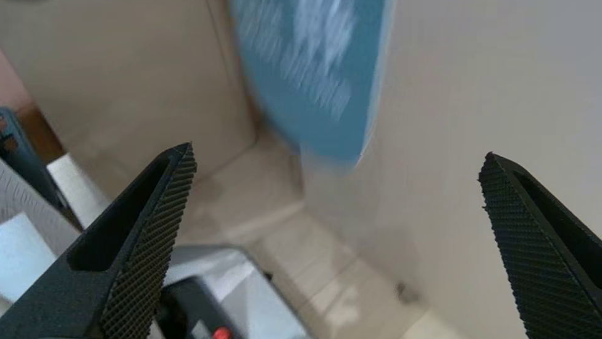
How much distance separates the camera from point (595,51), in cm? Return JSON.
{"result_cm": 29.1}

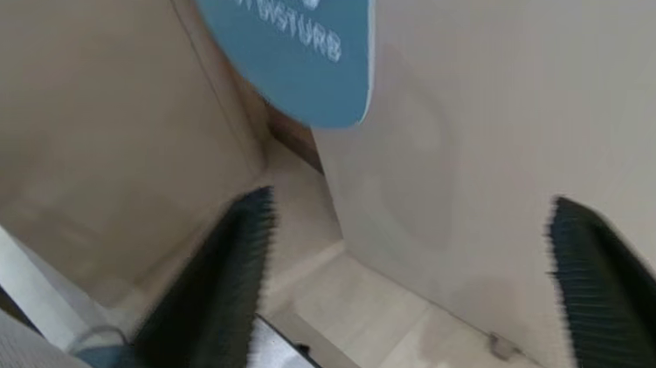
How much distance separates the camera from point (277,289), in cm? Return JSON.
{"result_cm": 103.0}

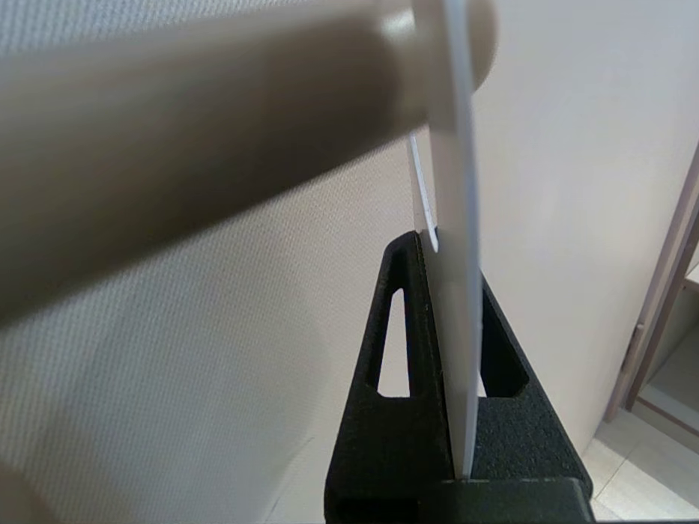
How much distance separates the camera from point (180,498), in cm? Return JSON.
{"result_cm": 21.2}

